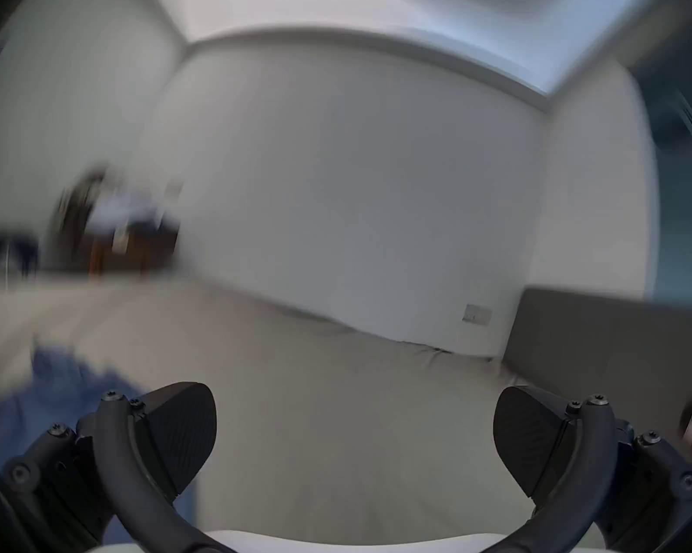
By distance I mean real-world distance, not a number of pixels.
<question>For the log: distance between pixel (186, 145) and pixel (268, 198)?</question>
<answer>3.1 ft</answer>
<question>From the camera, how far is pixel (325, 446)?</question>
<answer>1.4 ft</answer>
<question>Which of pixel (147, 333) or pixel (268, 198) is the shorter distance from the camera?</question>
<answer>pixel (147, 333)</answer>
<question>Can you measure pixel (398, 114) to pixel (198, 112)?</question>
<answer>5.2 ft</answer>
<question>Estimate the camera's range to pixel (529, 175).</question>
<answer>3.9 ft</answer>
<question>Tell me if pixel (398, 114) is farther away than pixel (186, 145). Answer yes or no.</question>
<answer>no</answer>
